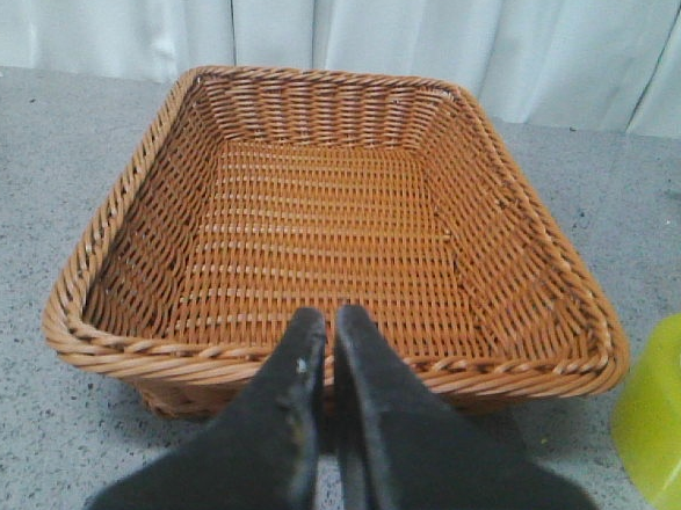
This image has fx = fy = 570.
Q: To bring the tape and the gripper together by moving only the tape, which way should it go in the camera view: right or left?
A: Left.
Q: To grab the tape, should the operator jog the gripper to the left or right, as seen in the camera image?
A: Right.
